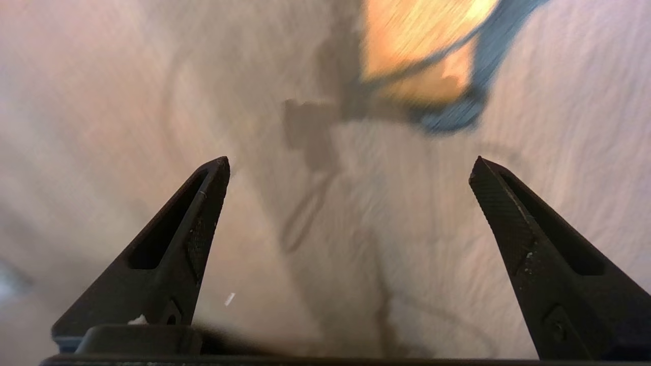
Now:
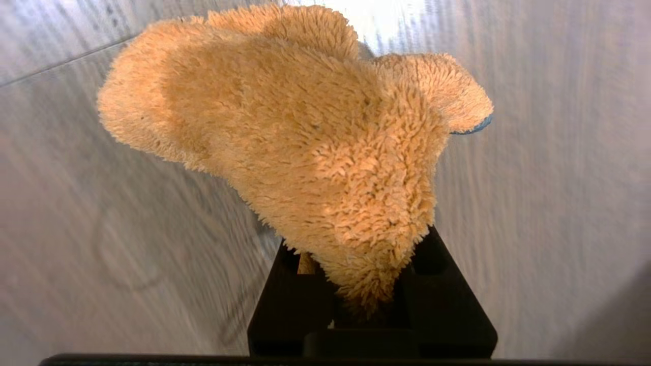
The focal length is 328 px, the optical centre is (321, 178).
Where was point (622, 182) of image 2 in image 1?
out of view
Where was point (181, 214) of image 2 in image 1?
[257, 77]
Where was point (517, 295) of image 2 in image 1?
[634, 249]
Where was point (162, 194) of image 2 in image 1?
[238, 49]
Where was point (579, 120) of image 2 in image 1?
out of view
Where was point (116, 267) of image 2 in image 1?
[185, 130]
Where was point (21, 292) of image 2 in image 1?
[98, 141]
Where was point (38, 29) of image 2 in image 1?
out of view
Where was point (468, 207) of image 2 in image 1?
[623, 125]
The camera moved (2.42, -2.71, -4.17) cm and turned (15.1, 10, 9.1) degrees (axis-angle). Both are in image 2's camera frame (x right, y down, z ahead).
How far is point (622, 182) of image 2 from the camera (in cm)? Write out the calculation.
Match in image 1: out of view, so can't triangulate
Depth ≈ 28.9 cm
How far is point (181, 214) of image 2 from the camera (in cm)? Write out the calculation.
Match in image 1: (257, 77)
Lens distortion: small
Without the rotation = (257, 77) rotated by (-15.1, -10, -9.1) degrees = (190, 179)
Parallax in y = 179 − 214 = -35 px
Pixels from centre = 179 − 178 = 1 px
Depth = (focal length × move down − pixels from centre × move ahead) ÷ parallax = (328 × (-2.71) − 1 × (-4.17)) ÷ (-35) = (-888.88 − (-4.17)) ÷ (-35) = -884.71 ÷ (-35) = 25.3 cm
